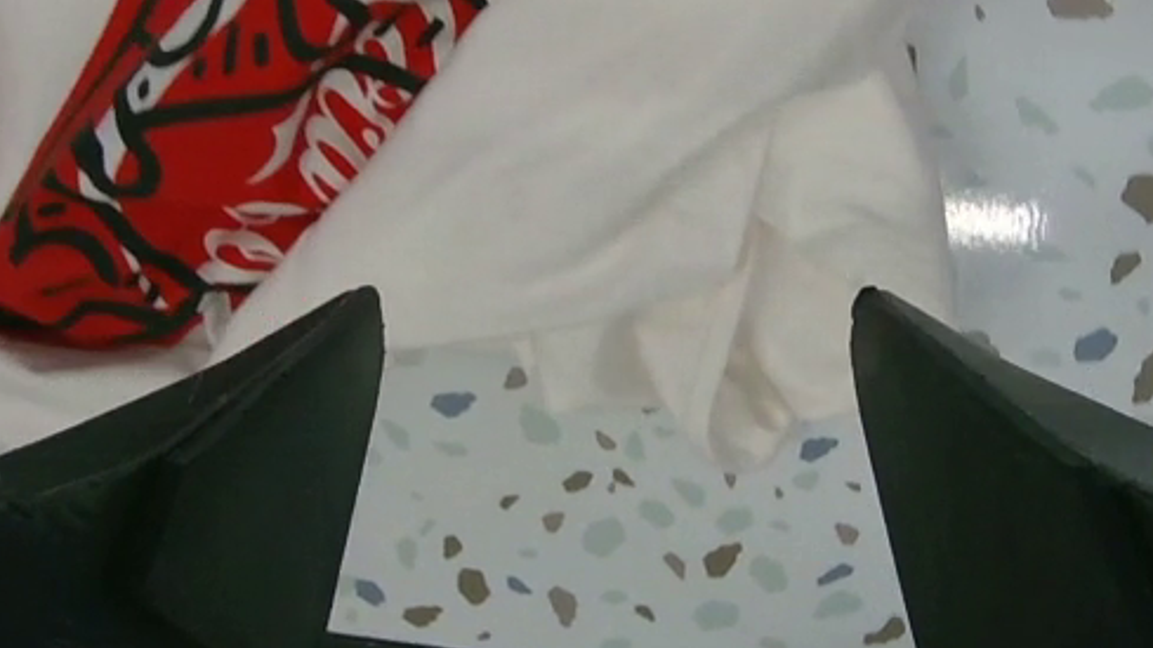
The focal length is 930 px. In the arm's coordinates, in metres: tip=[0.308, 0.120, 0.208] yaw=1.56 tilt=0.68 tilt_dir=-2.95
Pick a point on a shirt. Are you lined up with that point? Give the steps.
Shirt: at (626, 114)
Spot straight below the gripper: (690, 163)
Offset right in the image ≈ -0.020 m
Offset up in the image ≈ 0.014 m
Image right, in the arm's axes = (cos(yaw), sin(yaw)) = (cos(1.56), sin(1.56)) = (0.011, 1.000)
Image up, in the arm's axes = (-sin(yaw), cos(yaw)) = (-1.000, 0.011)
Move = offset right · image right + offset up · image up = -0.020 · (0.011, 1.000) + 0.014 · (-1.000, 0.011) = (-0.014, -0.020) m
New position = tip + move = (0.308, 0.120) + (-0.014, -0.020) = (0.294, 0.100) m
Length of the move = √((-0.014)² + (-0.020)²) = 0.024 m
Lined up (within 0.02 m)? 0.024 ≥ 0.02, so no
